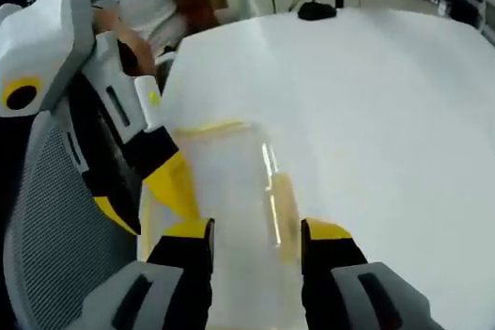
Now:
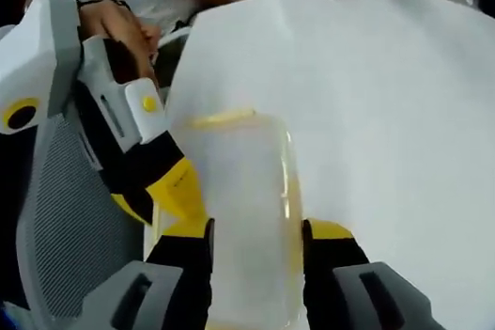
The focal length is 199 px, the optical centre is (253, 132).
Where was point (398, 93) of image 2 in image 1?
[374, 98]
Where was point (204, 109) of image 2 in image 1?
[191, 120]
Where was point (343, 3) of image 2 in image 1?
[319, 23]
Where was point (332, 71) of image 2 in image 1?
[311, 83]
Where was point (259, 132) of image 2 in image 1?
[245, 139]
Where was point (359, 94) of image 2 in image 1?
[337, 101]
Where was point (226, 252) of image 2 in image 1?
[218, 257]
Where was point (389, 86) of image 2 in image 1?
[365, 92]
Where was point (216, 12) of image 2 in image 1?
[201, 36]
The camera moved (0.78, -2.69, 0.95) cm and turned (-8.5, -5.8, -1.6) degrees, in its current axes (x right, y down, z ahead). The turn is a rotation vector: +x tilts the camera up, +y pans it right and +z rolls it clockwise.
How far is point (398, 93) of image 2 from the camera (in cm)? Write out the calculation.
In image 1: (374, 98)
Lens distortion: too large to triangulate
Depth ~ 20.3 cm
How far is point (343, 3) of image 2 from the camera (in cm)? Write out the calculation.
In image 1: (319, 23)
Lens distortion: too large to triangulate
Depth ~ 31.8 cm
